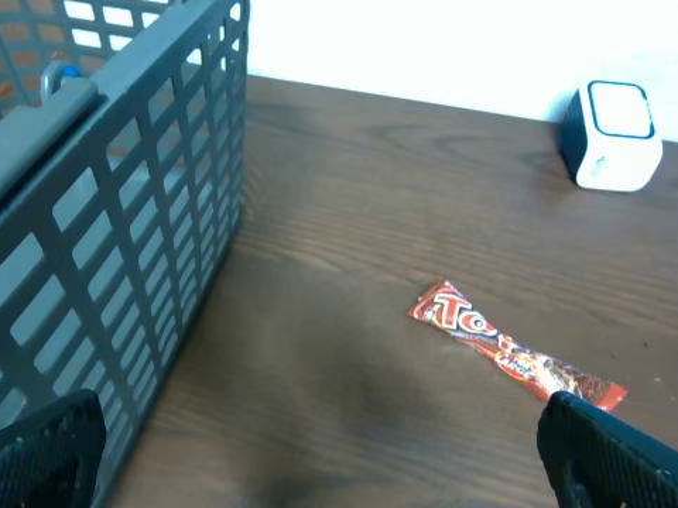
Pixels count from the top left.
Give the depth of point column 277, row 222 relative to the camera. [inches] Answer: Depth: 19.3 inches.
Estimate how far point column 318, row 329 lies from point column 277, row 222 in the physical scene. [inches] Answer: I get 5.4 inches.
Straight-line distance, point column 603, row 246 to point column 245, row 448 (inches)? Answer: My estimate is 16.8 inches.
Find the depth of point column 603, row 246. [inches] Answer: Maybe 20.2 inches.
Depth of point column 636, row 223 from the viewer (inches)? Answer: It's roughly 21.3 inches from the lens.
